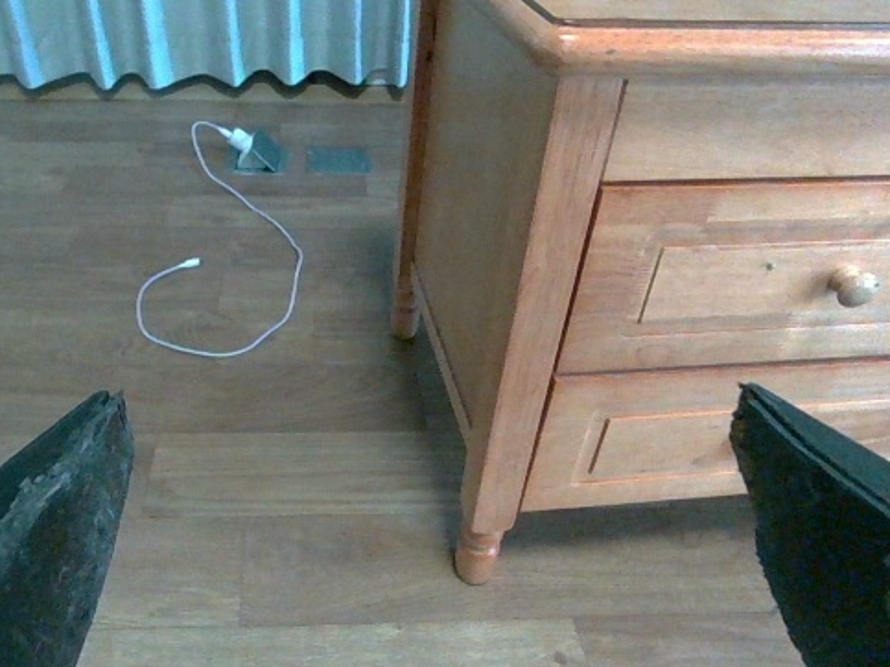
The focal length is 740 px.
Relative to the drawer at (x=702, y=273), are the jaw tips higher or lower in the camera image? Lower.
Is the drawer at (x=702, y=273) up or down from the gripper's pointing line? Down.
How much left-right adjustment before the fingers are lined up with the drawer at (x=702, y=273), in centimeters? Right by 22.3 cm.
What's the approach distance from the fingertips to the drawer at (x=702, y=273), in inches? 13.2 in.
